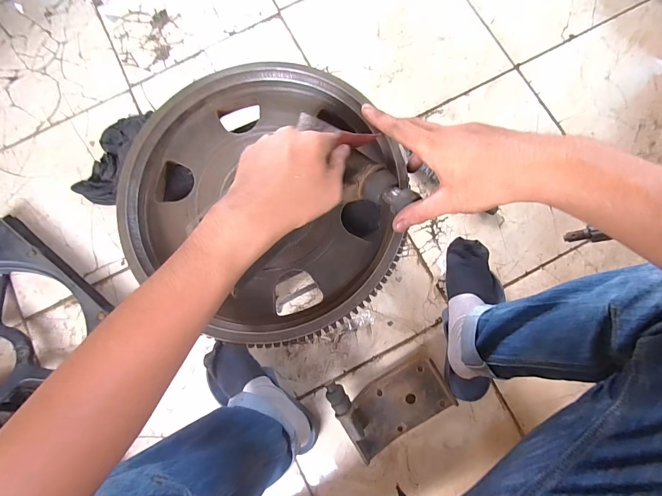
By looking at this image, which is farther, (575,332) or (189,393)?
(189,393)

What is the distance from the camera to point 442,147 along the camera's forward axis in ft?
0.87

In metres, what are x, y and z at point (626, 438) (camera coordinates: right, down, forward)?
(0.242, 0.156, 0.265)

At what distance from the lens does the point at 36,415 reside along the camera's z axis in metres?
0.17

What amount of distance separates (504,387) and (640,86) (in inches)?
27.91

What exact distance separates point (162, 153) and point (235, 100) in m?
0.11

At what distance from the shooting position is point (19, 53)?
2.570 feet

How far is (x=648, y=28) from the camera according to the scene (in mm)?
715

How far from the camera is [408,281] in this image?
668 millimetres

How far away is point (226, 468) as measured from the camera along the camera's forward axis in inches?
13.36

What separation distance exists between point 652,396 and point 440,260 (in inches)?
16.66

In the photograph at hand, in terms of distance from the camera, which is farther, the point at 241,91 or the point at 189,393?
the point at 189,393

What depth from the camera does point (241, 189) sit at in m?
0.24

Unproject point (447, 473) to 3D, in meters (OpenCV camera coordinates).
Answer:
(0.214, 0.415, 0.596)

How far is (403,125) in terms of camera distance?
28.5cm

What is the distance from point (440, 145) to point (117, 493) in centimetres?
37.2

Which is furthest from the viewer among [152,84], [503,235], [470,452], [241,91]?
[152,84]

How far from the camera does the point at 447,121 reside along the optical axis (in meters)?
0.72

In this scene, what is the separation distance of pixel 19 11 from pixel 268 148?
103.5 cm

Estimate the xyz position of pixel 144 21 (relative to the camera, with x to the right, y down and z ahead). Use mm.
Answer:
(-454, -552, 789)

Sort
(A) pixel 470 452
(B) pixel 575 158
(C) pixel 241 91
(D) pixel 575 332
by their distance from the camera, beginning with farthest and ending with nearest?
(A) pixel 470 452
(C) pixel 241 91
(D) pixel 575 332
(B) pixel 575 158

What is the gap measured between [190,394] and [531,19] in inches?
43.48

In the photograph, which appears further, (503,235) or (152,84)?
(152,84)
